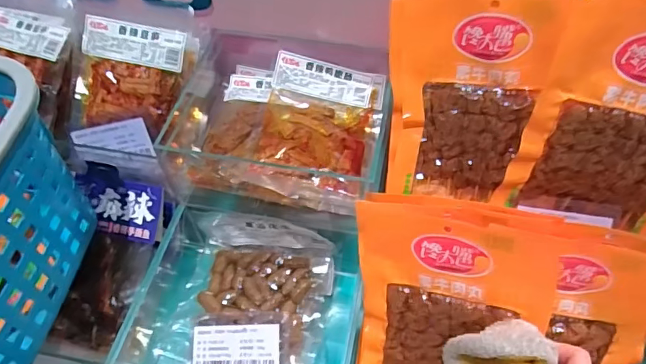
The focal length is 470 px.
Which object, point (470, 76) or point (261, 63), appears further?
point (261, 63)

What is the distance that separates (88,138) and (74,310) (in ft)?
0.587

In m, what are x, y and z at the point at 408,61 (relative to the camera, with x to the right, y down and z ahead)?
(0.083, -0.118, 0.463)

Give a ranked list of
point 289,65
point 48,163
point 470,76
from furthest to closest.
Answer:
point 289,65 > point 470,76 > point 48,163

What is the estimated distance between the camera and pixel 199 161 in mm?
488

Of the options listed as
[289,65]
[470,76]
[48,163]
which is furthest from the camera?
[289,65]

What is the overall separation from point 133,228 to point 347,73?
28.3 cm

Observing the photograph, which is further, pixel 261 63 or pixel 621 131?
pixel 261 63

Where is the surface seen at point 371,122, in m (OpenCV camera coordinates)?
(0.054, -0.066, 0.528)

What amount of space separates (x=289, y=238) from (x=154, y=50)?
243mm

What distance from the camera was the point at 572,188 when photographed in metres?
0.443

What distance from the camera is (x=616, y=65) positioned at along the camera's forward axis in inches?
15.48

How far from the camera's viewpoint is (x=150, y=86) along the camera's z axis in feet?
1.615

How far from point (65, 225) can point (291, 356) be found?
244 mm

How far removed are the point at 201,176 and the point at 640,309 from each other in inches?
16.97

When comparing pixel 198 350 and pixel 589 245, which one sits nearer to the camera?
pixel 589 245

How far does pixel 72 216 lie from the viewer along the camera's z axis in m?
0.438

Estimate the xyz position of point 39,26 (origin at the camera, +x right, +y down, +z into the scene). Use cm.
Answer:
(-31.4, -17.2, 52.5)

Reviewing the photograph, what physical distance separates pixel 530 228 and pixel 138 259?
38.0 cm

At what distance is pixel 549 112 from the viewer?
41.4cm

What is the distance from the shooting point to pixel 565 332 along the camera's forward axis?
17.45 inches

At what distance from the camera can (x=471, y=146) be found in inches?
18.20

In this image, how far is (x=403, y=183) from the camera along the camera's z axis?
492 mm
